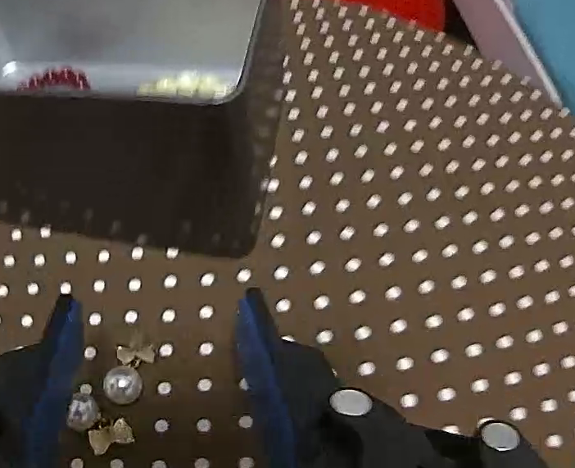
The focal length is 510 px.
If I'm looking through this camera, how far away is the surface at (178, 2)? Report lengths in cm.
18.5 cm
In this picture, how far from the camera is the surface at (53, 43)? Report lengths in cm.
20.7 cm
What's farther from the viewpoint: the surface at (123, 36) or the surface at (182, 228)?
the surface at (123, 36)
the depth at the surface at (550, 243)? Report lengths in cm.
17.4 cm
